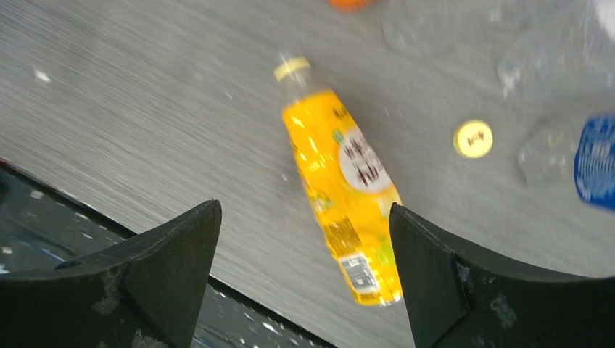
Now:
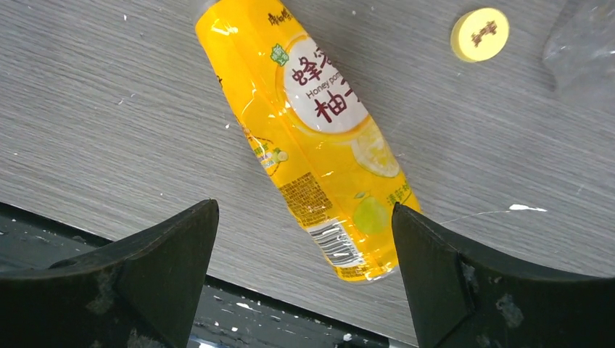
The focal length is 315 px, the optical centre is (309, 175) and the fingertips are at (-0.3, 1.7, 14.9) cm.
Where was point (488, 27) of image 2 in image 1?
[478, 134]
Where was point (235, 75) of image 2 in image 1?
[306, 145]
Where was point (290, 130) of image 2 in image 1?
[338, 187]
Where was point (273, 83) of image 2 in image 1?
[331, 154]
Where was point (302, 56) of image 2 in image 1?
[352, 140]
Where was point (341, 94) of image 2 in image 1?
[376, 168]
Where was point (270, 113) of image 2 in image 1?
[326, 174]
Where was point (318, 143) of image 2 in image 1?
[356, 197]
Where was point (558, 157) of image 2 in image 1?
[532, 235]
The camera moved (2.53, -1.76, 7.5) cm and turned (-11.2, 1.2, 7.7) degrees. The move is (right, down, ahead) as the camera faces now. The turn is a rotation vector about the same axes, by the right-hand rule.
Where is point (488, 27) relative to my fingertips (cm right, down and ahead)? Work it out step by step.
Same point in image 1: (478, 134)
Lens distortion: small
Without the rotation = (478, 134) rotated by (11.2, -1.2, -7.7) degrees = (467, 47)
Shift in x = 467 − 488 = -21 px
Pixels from centre = 467 − 309 = 158 px
Depth = (focal length × move right − pixels from centre × move ahead) / shift = (315 × 2.53 − 158 × 7.5) / (-21) = (796.95 − 1185) / (-21) = -388.05 / (-21) = 18.5 cm
Right of the camera ≈ 10.7 cm
Down from the camera ≈ -8.8 cm
Offset = (right, down, depth) − fingertips = (10.7, -8.8, 18.5) − (-0.3, 1.7, 14.9) = (11.0, -10.5, 3.6) cm
If I closed now, would that point be between the fingertips? no
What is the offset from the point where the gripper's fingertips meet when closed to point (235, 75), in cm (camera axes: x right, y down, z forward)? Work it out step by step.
Same point in image 1: (306, 145)
Lens distortion: small
Without the rotation = (306, 145) rotated by (11.2, -1.2, -7.7) degrees = (291, 82)
Shift in x = 291 − 235 = 56 px
Pixels from centre = 291 − 309 = -18 px
Depth = (focal length × move right − pixels from centre × move ahead) / shift = (315 × 2.53 − (-18) × 7.5) / 56 = (796.95 − (-135)) / 56 = 931.95 / 56 = 16.6 cm
Right of the camera = (x − centre x) × depth / focal length = (235 − 309) × 16.6 / 315 = -3.9 cm
Down from the camera = (y − centre y) × depth / focal length = (75 − 175) × 16.6 / 315 = -5.3 cm
Offset = (right, down, depth) − fingertips = (-3.9, -5.3, 16.6) − (-0.3, 1.7, 14.9) = (-3.6, -7.0, 1.7) cm
If I closed now, would that point be between the fingertips? no
